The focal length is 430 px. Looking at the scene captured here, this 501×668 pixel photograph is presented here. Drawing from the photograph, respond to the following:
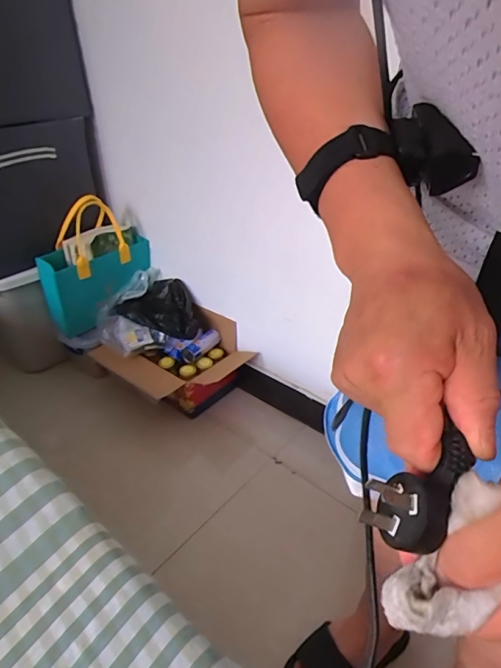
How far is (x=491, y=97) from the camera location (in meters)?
0.200

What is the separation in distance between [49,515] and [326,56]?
23.03 inches

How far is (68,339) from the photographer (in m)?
1.467

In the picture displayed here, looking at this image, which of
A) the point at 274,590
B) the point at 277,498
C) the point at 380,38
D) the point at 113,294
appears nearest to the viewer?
the point at 380,38

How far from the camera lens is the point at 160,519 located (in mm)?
1080

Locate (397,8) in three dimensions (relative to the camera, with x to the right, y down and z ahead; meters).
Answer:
(0.075, -0.166, 0.221)

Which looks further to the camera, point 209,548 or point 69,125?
point 69,125

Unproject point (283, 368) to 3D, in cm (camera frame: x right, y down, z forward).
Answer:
(10.3, 10.7, 134.4)

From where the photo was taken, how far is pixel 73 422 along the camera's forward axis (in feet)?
4.938

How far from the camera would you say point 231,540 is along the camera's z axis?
104.0cm

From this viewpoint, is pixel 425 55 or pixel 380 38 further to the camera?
pixel 380 38

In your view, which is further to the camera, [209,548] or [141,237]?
[141,237]

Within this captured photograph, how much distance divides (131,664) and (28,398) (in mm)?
1267

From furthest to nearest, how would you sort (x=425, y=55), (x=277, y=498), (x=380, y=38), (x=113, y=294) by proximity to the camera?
1. (x=113, y=294)
2. (x=277, y=498)
3. (x=380, y=38)
4. (x=425, y=55)

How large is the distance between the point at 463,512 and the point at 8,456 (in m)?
0.658

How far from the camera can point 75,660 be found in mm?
431

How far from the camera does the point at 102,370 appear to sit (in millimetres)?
1639

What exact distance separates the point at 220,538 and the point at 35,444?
2.503 ft

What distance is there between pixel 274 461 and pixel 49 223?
112.7cm

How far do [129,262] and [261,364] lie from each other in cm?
58.1

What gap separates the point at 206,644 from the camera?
43.9cm

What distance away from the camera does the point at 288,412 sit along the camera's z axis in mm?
1326

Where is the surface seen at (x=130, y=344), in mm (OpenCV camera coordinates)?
(-384, 32, 1380)
